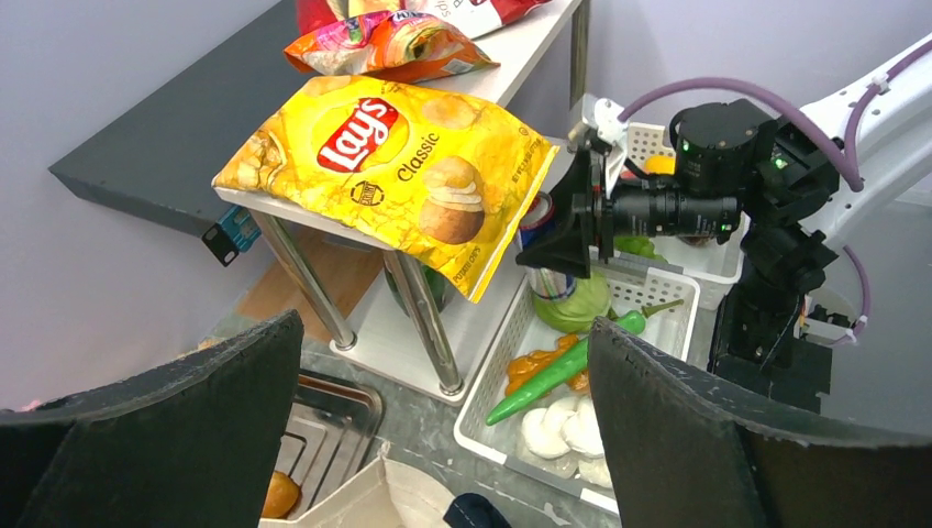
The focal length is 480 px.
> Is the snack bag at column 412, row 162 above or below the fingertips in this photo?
above
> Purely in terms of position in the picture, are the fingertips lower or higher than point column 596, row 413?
higher
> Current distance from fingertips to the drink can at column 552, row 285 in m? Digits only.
0.44
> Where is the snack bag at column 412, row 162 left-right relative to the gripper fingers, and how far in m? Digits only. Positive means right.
-0.04
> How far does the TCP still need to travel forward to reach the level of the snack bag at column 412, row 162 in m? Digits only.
0.21
